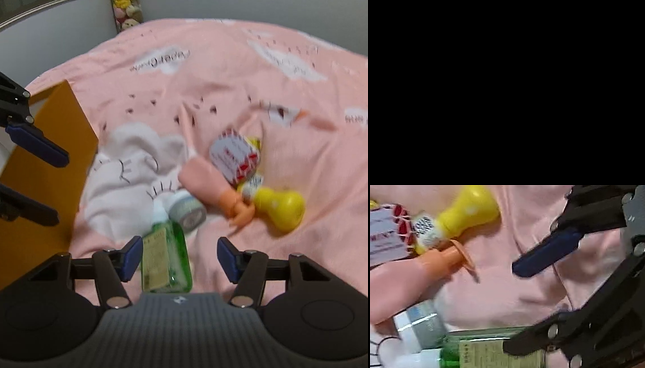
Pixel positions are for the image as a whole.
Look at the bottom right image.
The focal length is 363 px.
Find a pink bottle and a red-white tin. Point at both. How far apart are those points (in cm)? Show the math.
Pink bottle: at (404, 280), depth: about 28.8 cm
Red-white tin: at (378, 242), depth: about 28.8 cm
Offset in the image plane: about 3.9 cm
Depth offset = 28.8 - 28.8 = 0.0 cm
Total distance = sqrt(offset in the image plane^2 + depth offset^2) = sqrt(3.9^2 + 0.0^2) = 3.9 cm
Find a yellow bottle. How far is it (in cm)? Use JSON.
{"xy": [465, 216], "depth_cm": 29.6}
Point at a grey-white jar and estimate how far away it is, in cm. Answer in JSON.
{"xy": [421, 324], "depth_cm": 27.8}
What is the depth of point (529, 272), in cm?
23.7
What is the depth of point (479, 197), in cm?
29.2
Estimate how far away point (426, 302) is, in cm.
29.1
